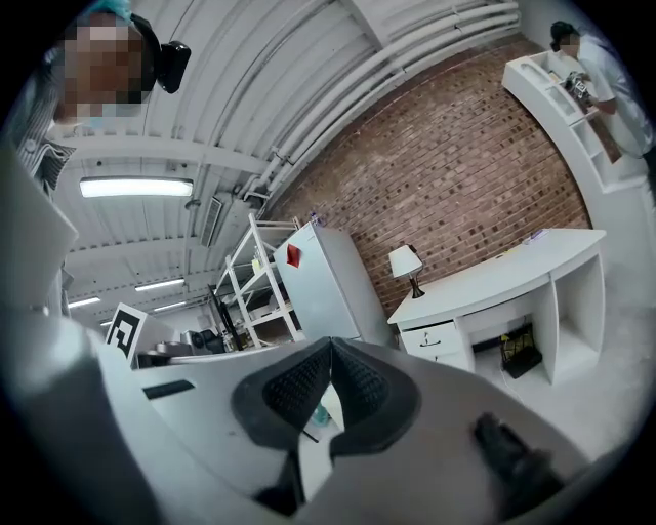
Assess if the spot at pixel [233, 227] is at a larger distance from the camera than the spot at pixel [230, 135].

Yes.

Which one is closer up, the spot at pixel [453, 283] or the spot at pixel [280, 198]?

Pretty sure it's the spot at pixel [453, 283].

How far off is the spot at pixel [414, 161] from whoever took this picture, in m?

1.13 metres.

